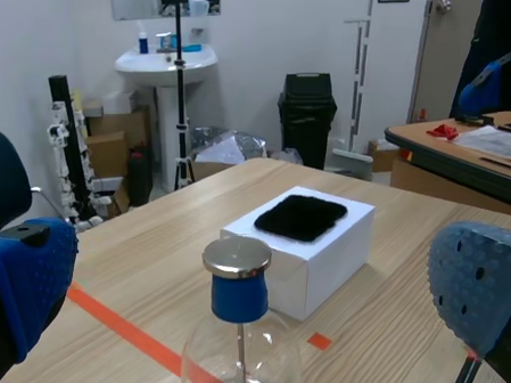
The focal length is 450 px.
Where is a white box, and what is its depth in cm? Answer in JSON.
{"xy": [308, 271], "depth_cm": 44.6}
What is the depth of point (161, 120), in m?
2.504
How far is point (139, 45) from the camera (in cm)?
256.7
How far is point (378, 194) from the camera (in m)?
0.765
